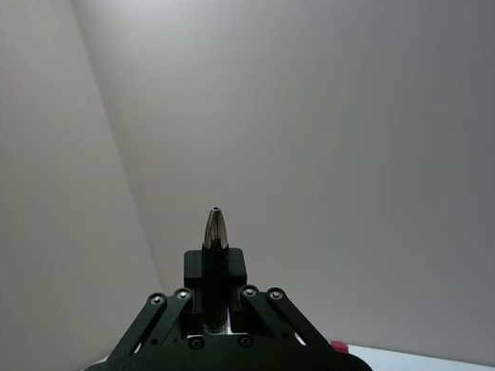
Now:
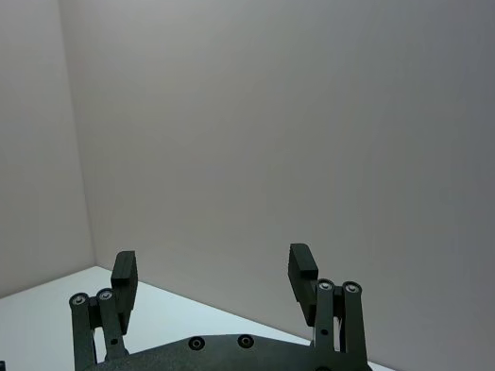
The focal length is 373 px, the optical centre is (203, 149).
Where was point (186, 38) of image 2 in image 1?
[213, 96]
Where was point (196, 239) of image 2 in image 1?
[260, 273]
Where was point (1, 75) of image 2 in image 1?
[62, 160]
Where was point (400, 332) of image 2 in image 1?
[473, 326]
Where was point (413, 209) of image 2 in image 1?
[448, 204]
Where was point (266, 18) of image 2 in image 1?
[277, 66]
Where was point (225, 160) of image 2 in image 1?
[270, 195]
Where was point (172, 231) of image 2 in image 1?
hidden
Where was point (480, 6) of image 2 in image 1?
[451, 20]
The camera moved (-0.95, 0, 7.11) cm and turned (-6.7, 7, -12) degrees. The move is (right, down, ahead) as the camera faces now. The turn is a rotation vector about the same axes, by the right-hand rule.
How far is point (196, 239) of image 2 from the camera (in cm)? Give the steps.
In image 1: (260, 273)
Lens distortion: small
Without the rotation = (260, 273) rotated by (6.7, -7, 12) degrees = (192, 230)
Parallax in y = 230 - 239 = -9 px, too small to triangulate
Depth by eye: about 67.7 cm
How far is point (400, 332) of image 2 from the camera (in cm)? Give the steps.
In image 1: (473, 326)
Lens distortion: small
Without the rotation = (473, 326) rotated by (6.7, -7, 12) degrees = (365, 306)
Parallax in x = 365 - 400 = -35 px
Pixels from centre = 365 - 203 = 162 px
Depth = (focal length * move right - pixels from centre * move ahead) / parallax = (373 * (-0.95) - 162 * 7.11) / (-35) = (-354.35 - 1151.82) / (-35) = -1506.17 / (-35) = 43.0 cm
